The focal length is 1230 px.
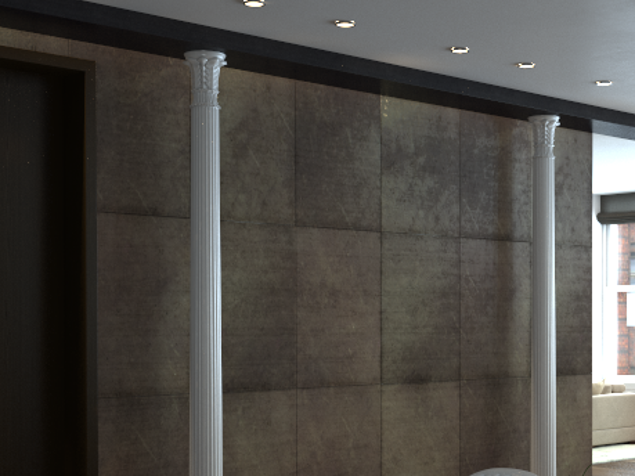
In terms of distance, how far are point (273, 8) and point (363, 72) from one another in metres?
1.23

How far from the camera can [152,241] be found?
6968 mm

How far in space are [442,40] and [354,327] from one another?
1.97 m

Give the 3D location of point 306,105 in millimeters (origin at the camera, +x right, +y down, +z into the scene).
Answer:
(-62, -814, 7738)

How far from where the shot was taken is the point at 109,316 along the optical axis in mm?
6766

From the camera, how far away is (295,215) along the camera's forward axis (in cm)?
763

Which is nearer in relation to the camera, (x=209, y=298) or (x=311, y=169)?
(x=209, y=298)

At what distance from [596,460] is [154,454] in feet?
20.9

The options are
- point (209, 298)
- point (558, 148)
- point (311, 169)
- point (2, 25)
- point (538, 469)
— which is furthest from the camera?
point (558, 148)

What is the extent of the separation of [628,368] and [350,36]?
9.10m

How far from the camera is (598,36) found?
681 cm

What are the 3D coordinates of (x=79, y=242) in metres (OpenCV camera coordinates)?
(-1.27, 0.03, 6.74)

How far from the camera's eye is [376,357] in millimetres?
8014

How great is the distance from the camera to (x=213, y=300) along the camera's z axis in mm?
6835

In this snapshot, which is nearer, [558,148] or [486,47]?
[486,47]

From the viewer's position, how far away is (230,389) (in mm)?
7247

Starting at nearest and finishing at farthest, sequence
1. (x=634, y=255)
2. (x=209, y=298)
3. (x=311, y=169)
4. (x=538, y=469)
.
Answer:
(x=209, y=298)
(x=311, y=169)
(x=538, y=469)
(x=634, y=255)

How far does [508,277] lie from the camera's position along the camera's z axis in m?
8.89

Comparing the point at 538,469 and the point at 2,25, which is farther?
the point at 538,469

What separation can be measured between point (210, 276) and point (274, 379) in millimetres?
958

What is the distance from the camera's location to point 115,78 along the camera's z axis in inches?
271

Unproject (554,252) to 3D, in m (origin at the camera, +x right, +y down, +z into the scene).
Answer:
(1.71, 0.10, 8.80)

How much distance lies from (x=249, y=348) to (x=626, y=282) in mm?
8703
